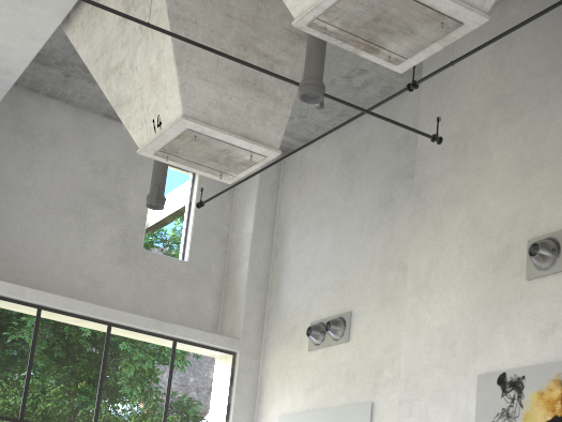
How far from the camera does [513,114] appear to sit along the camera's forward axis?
11.4 metres

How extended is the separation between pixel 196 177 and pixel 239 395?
160 inches

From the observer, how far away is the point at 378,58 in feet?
28.2

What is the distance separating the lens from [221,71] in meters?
10.1

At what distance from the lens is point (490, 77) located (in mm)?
11945

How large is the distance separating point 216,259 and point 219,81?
682 cm

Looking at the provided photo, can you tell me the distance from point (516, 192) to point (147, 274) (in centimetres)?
696

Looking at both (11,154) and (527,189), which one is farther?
(11,154)

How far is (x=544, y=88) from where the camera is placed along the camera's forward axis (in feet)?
36.3

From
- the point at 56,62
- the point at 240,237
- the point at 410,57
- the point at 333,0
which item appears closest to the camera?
the point at 333,0

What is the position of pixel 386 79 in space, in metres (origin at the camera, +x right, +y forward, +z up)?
(1.52, 14.19, 1.87)

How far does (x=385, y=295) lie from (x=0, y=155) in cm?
647

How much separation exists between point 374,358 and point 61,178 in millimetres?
5989

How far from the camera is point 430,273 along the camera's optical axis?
11.8 meters

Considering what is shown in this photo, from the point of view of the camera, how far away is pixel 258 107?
10276 mm

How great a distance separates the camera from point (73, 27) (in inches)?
475

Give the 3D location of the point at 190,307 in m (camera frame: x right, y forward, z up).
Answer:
(-1.56, 16.00, -1.65)

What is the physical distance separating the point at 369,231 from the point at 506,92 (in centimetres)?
321

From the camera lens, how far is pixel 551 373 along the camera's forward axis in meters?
9.63

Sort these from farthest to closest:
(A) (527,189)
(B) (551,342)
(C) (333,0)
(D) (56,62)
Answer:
(D) (56,62), (A) (527,189), (B) (551,342), (C) (333,0)

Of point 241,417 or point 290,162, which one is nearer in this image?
point 241,417

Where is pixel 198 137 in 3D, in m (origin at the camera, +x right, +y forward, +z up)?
(-0.87, 10.05, 0.76)

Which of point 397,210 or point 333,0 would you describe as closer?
point 333,0
